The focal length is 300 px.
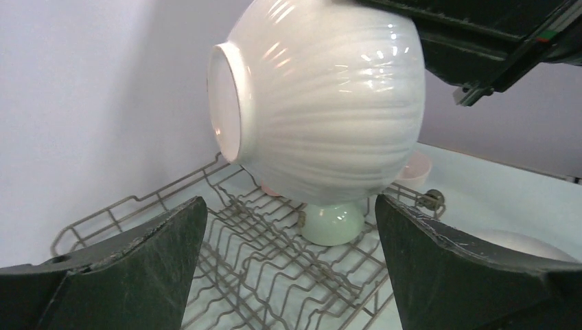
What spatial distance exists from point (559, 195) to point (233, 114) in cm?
64.9

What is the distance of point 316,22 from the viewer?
0.107 metres

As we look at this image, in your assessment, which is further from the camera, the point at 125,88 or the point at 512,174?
the point at 512,174

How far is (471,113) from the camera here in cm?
68.8

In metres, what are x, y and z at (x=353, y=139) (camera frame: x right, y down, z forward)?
(0.023, -0.010, 0.111)

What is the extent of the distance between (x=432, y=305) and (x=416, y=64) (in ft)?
0.274

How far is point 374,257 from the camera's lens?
0.467m

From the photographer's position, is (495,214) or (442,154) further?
(442,154)

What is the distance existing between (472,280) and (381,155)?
58 mm

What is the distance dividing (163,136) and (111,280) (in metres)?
0.600

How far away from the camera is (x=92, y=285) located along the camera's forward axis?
0.066m

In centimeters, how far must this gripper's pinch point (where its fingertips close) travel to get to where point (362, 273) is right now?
35.0

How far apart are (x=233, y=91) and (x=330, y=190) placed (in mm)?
58

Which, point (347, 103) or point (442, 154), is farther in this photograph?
point (442, 154)

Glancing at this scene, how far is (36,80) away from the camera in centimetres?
44.6

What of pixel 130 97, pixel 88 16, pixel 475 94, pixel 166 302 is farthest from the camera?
pixel 130 97

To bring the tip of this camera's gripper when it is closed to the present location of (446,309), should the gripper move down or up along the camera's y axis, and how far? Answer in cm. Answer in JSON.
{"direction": "down", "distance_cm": 2.1}

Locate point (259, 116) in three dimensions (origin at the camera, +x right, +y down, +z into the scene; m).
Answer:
(-0.013, -0.019, 0.116)

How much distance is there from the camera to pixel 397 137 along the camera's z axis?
0.114 m

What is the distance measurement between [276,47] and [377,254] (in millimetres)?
423

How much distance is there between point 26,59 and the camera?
0.431m

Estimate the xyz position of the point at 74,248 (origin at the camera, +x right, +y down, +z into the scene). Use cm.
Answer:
(-41.8, 15.8, 55.8)

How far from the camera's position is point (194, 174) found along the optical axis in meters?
0.698

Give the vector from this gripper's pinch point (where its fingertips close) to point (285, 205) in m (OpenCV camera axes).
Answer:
(-0.012, 0.062, 0.450)

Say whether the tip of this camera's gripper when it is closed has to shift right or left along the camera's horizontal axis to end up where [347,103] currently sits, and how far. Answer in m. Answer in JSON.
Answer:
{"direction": "right", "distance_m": 0.022}

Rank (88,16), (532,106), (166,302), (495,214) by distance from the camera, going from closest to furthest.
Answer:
(166,302)
(88,16)
(495,214)
(532,106)

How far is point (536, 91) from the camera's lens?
1.927 ft
